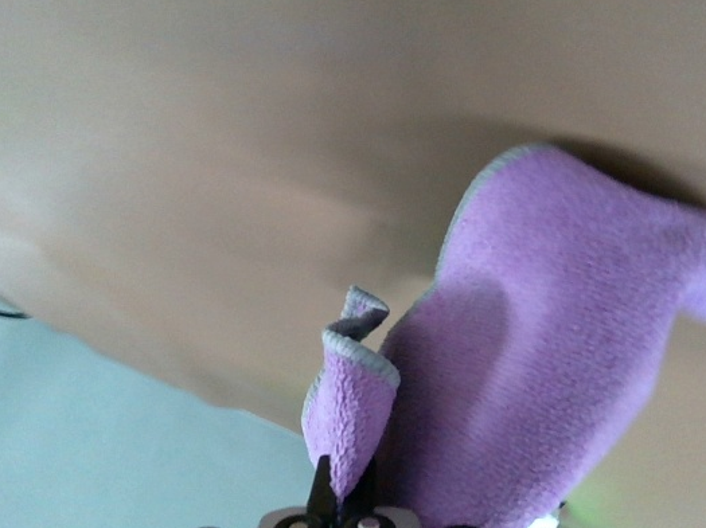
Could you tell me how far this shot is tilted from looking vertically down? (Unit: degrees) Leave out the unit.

60

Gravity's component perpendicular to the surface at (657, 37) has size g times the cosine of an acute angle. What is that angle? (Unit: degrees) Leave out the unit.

0

